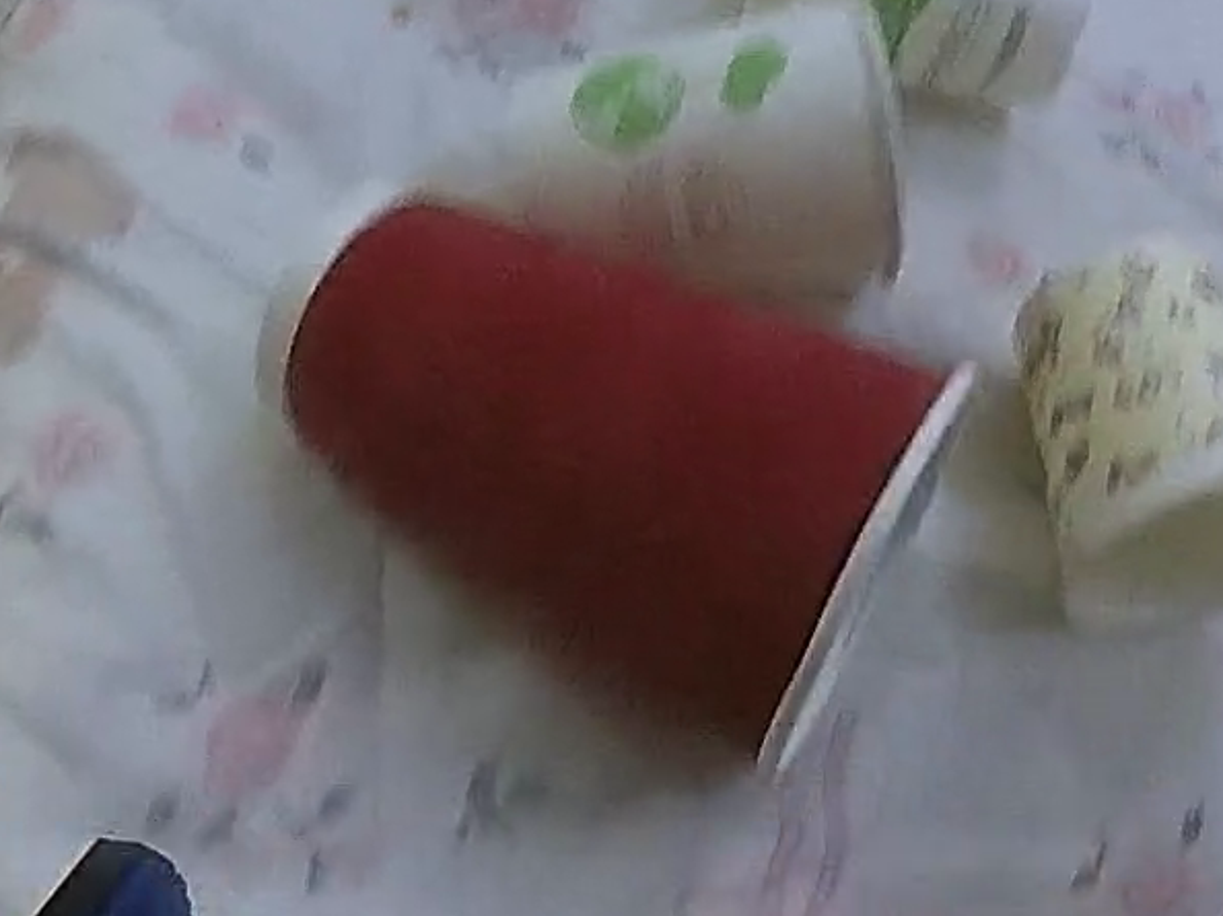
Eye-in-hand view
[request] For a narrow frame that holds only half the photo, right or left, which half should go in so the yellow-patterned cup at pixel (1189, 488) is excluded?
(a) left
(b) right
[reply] a
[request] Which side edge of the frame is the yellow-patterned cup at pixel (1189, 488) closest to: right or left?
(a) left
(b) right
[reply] b
